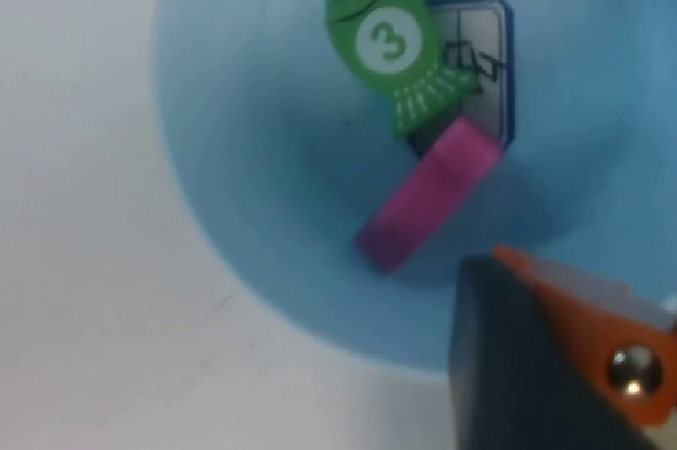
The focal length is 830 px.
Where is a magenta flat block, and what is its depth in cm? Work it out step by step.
Location: (427, 192)
Edge pixels: (371, 261), (484, 132)
Apparent span = sqrt((484 - 371)^2 + (261 - 132)^2) = 171 px
Actual span ≈ 4.0 cm
Depth = focal length * actual span / apparent span = 830 * 4.0 / 171 = 19.4 cm
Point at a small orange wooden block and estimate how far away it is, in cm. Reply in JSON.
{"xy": [600, 331], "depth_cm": 10.5}
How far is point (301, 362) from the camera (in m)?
0.221
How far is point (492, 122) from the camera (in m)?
0.199
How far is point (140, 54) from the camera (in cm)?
23.0
